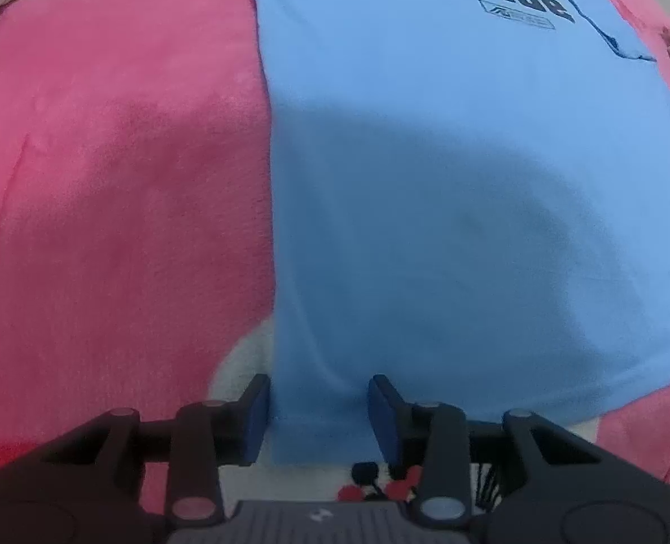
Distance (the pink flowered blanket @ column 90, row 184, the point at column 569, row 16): 47.2 centimetres
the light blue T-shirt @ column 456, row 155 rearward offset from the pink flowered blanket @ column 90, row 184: 5.1 centimetres
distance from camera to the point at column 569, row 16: 34.4 centimetres
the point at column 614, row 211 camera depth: 24.1 centimetres
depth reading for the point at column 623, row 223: 24.0 centimetres
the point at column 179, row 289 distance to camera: 16.3 centimetres
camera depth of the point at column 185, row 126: 19.1 centimetres
